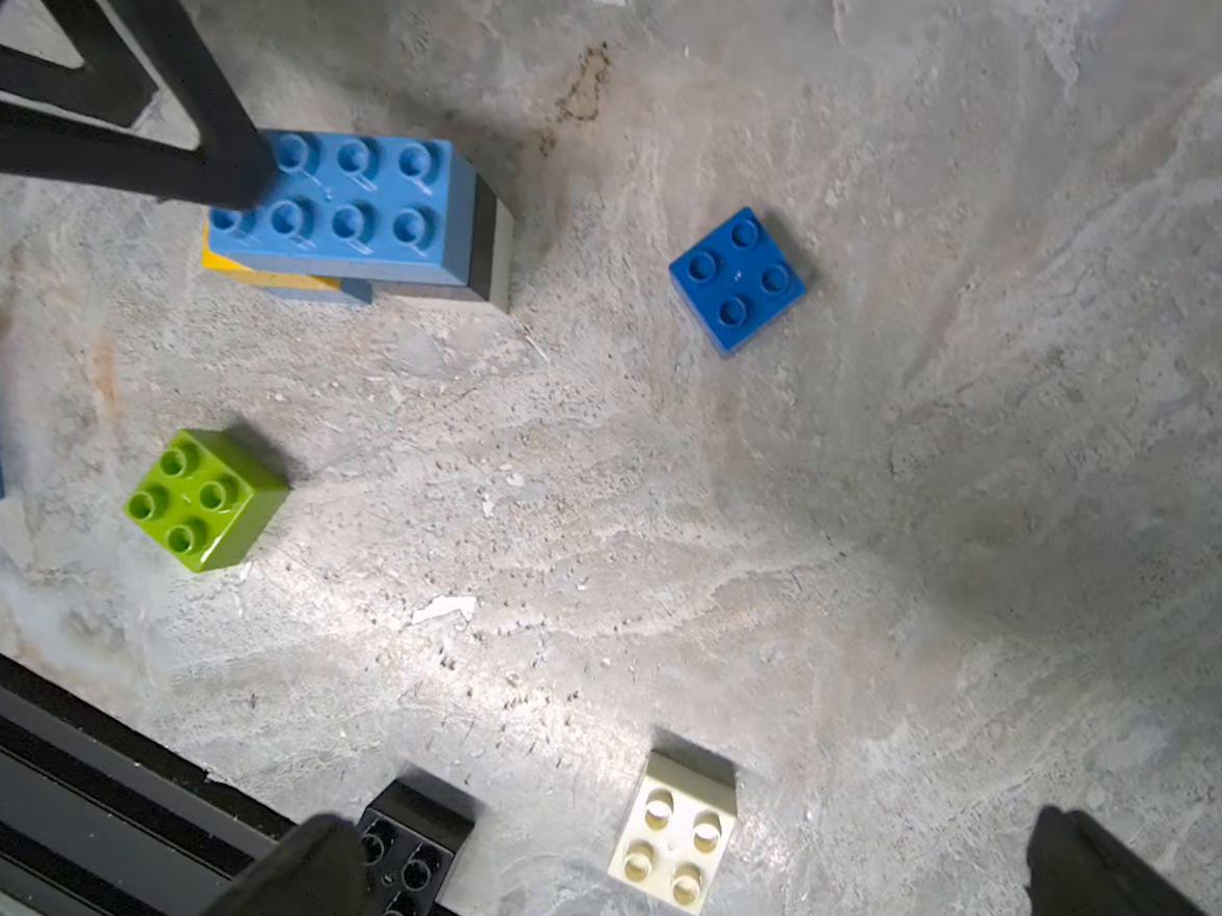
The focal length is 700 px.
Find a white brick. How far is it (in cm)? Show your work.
Pixel: (672, 834)
Opposite edges: (629, 814), (723, 852)
Apparent span = √((723 − 629)² + (852 − 814)²) = 101 px
Physical span ≈ 3.3 cm
Depth = focal length × physical span ÷ apparent span = 700 × 3.3 ÷ 101 = 22.9 cm
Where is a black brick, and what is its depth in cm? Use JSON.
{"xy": [408, 860], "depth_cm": 21.7}
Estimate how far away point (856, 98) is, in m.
0.243
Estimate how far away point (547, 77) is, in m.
0.241
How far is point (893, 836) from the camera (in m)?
0.239
